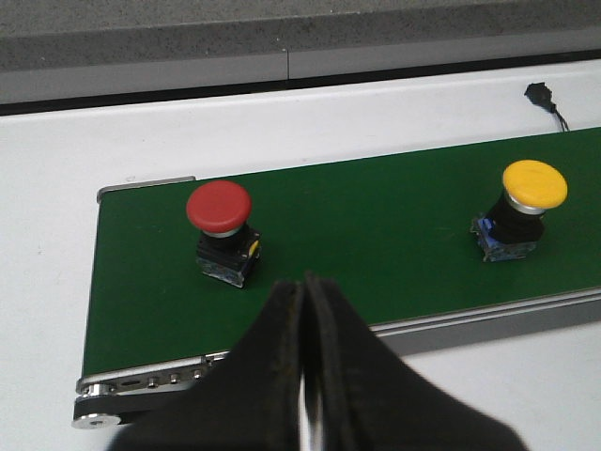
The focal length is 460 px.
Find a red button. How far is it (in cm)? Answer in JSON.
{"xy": [218, 207], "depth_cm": 27.8}
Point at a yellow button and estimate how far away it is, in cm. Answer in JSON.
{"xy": [532, 182], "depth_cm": 28.5}
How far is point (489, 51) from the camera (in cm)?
56.3
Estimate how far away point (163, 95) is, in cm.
54.4
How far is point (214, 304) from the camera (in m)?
0.32
